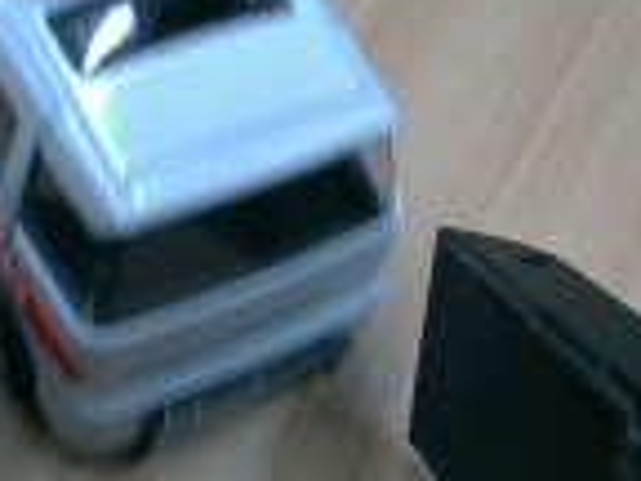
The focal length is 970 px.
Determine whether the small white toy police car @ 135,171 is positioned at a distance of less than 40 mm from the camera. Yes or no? no
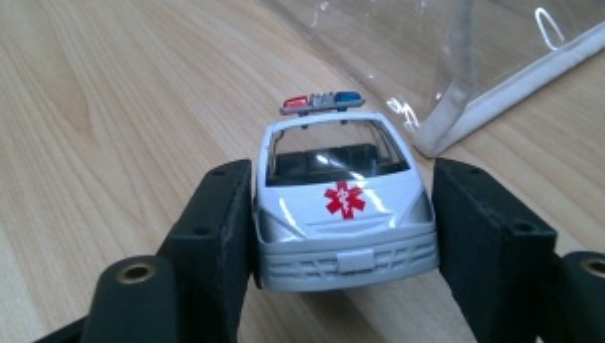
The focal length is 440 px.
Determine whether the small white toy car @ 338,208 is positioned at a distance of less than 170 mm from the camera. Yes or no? yes
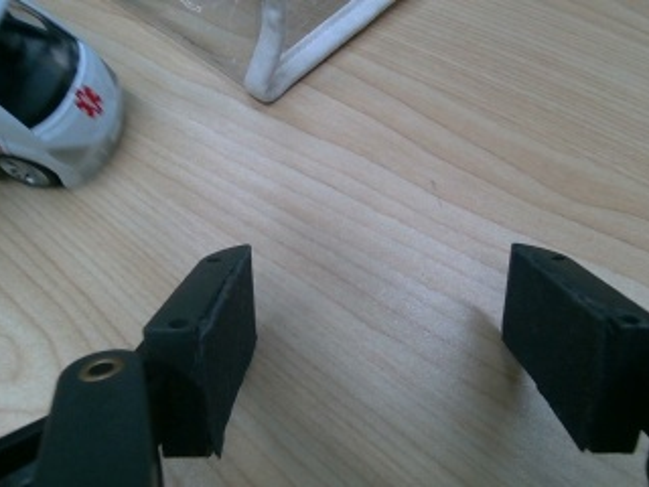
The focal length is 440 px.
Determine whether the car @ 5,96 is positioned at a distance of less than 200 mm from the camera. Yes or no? yes
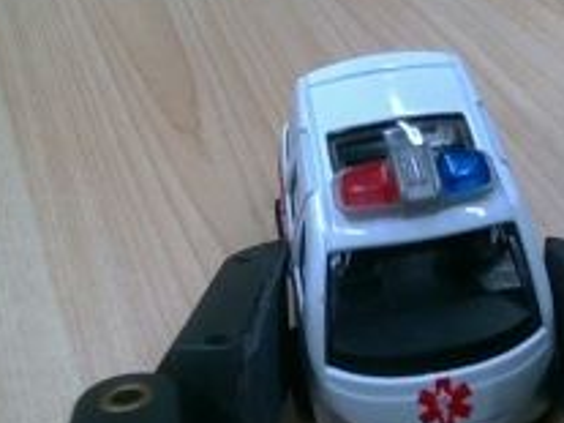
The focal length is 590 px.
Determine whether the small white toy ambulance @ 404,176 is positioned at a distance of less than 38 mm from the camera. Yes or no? no
